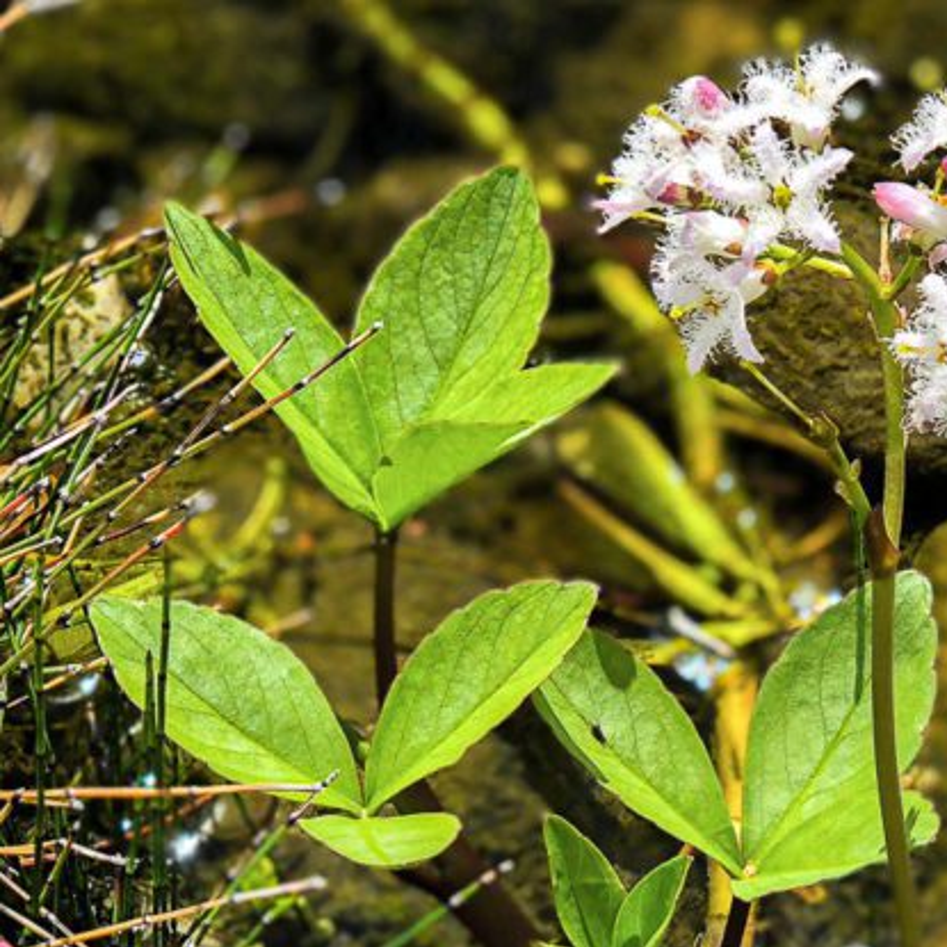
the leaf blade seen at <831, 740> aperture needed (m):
0.03
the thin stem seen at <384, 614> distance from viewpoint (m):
0.50
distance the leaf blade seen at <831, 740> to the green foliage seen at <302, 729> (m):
0.10
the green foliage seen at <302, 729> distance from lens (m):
0.47
